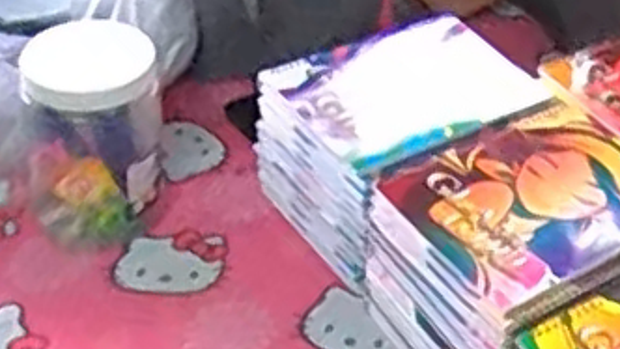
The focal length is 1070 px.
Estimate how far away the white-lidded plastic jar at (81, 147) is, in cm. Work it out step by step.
Endpoints: (86, 19), (106, 245)
Physical span ≈ 18.0 cm
Span in the image = √((106 − 86)² + (245 − 19)²) = 227 px
Distance = focal length × physical span / span in the image = 1070 × 18.0 / 227 = 84.8 cm
